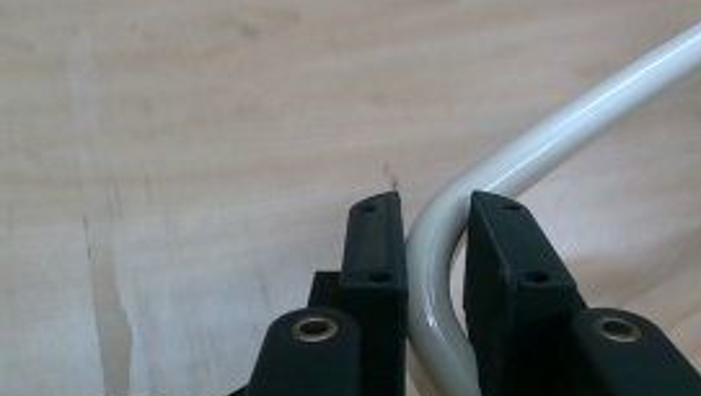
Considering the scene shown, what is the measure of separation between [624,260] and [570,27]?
115mm

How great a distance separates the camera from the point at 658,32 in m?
0.25

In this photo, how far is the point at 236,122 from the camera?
20.3 centimetres

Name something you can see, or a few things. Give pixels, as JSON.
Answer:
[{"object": "white tube", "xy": [635, 73]}]

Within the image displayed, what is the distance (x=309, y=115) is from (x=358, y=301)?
13.7 centimetres

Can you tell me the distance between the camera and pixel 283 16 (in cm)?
23.5

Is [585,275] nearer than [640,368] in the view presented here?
No

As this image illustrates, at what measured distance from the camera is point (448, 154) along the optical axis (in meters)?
0.20

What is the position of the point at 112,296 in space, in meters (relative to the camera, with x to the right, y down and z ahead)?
(-0.069, 0.029, 0.165)

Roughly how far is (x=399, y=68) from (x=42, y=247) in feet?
0.46

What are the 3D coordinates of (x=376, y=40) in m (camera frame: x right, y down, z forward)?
(0.011, -0.064, 0.232)

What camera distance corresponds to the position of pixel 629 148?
0.690 feet

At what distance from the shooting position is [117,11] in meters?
0.23

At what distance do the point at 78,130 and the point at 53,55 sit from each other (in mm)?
38

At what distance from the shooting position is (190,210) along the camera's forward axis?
0.18 meters

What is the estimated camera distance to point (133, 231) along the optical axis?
0.18m

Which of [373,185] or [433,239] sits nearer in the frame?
[433,239]
